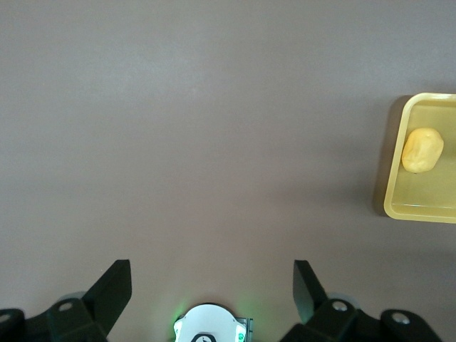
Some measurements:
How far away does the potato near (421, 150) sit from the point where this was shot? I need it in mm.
532 millimeters

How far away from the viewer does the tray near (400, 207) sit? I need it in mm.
598 millimeters

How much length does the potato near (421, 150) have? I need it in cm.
9 centimeters

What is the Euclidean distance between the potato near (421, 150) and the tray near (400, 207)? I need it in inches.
5 inches

